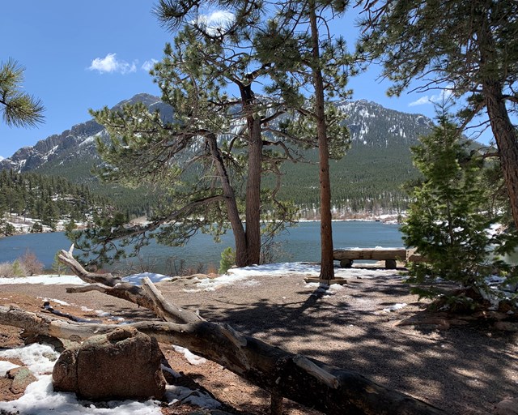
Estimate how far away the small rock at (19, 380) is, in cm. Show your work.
Opposite edges: (10, 391), (31, 371)
Real size ≈ 19.9 cm
Size in pixels = √((31 - 10)² + (391 - 371)²) = 29 px
Focal length ≈ 360 px
Depth = focal length · real size / size in pixels = 360 · 19.9 / 29 = 247.0 cm
